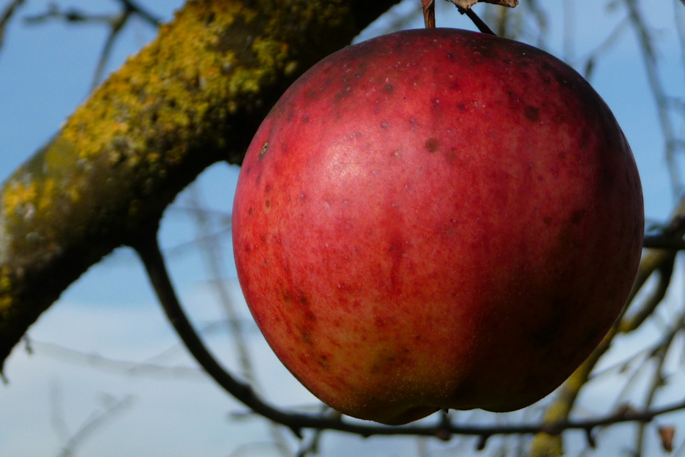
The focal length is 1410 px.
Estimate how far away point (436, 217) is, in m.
0.256
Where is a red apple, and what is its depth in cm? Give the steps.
Position in the image: (435, 225)
Endpoints: (242, 285), (634, 162)
Apparent span = sqrt((634 - 242)**2 + (285 - 162)**2) = 411 px
Real span ~ 7.7 cm
Depth = focal length * real span / apparent span = 1410 * 7.7 / 411 = 26.4 cm
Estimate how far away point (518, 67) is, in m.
0.267
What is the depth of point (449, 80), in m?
0.262
